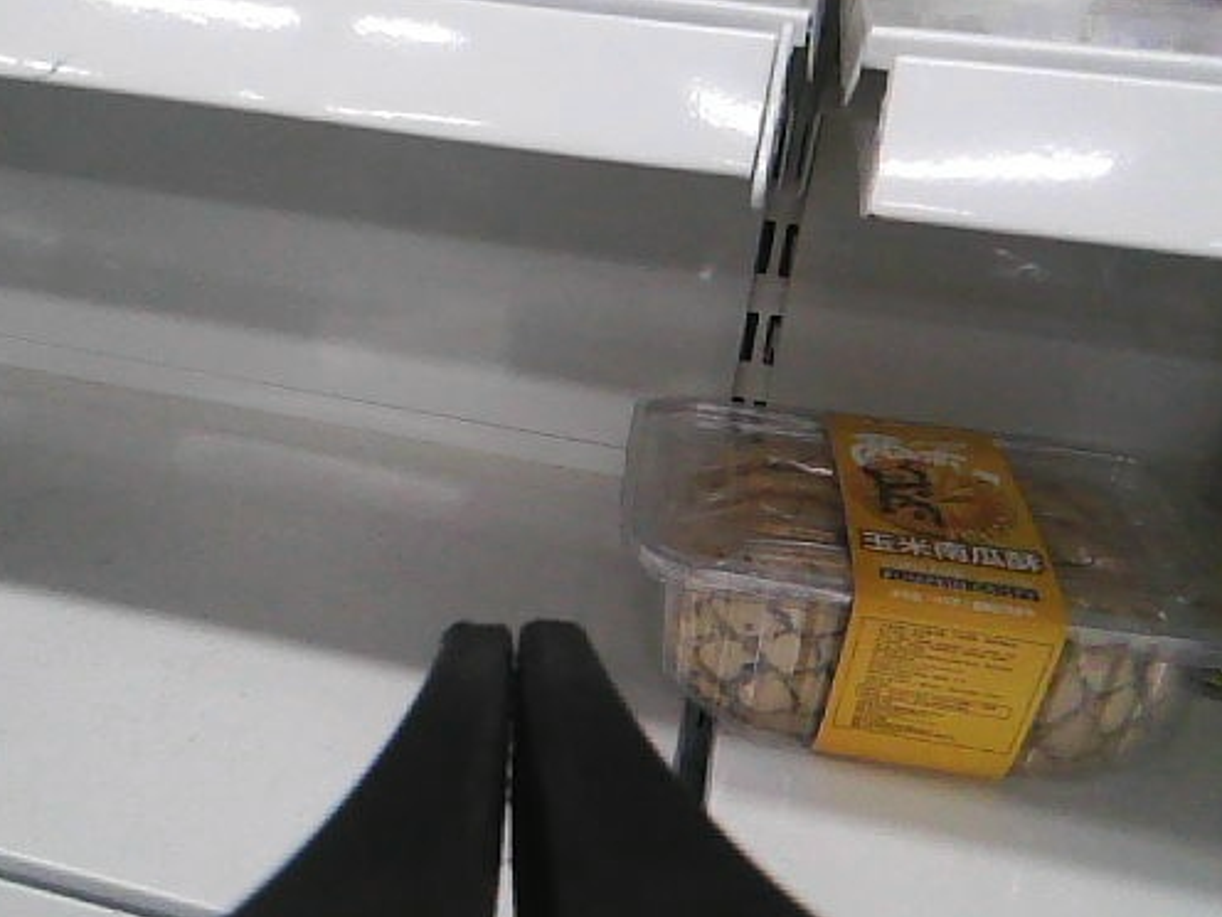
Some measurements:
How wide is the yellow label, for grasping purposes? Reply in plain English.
Around 75 mm across.

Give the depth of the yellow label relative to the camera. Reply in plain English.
It's about 437 mm away.

